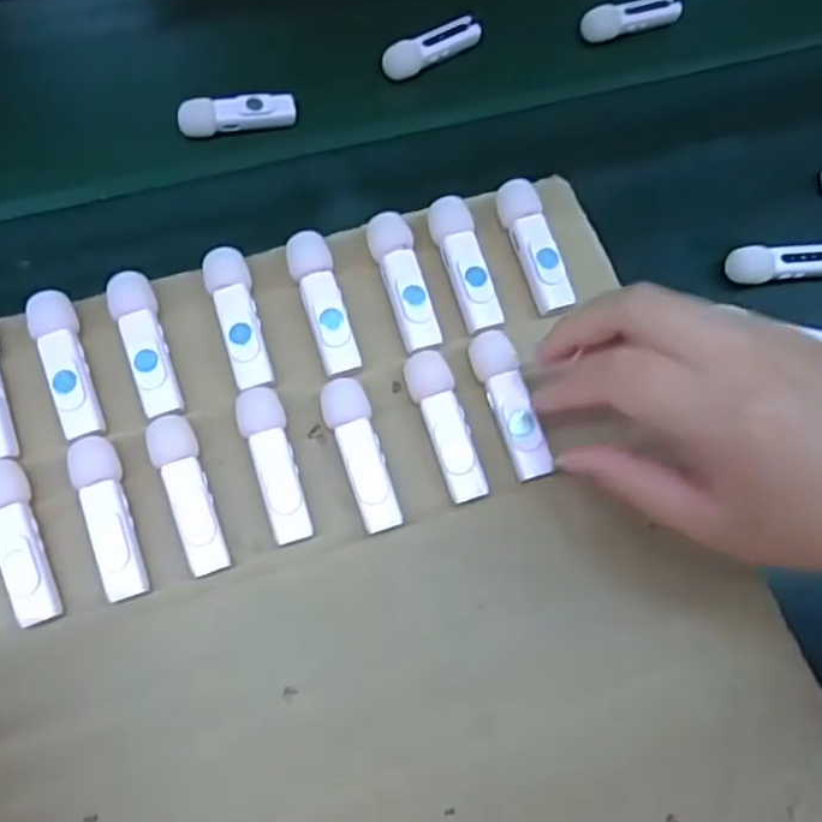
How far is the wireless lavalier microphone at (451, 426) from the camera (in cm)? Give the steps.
Edge pixels: (418, 352), (469, 502)
Real size across the line of sight ≈ 6.7 cm
Size in the image = √((469 - 418)² + (502 - 352)²) = 158 px
Focal length ≈ 750 px
Depth = focal length · real size / size in the image = 750 · 6.7 / 158 = 31.8 cm
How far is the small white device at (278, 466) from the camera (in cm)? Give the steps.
Edge pixels: (252, 387), (296, 542)
Real size across the line of sight ≈ 6.6 cm
Size in the image = √((296 - 252)² + (542 - 387)²) = 161 px
Depth = focal length · real size / size in the image = 750 · 6.6 / 161 = 30.7 cm
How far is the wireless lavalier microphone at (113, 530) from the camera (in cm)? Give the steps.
Edge pixels: (86, 437), (127, 600)
Real size across the line of sight ≈ 6.6 cm
Size in the image = √((127 - 86)² + (600 - 437)²) = 168 px
Depth = focal length · real size / size in the image = 750 · 6.6 / 168 = 29.5 cm
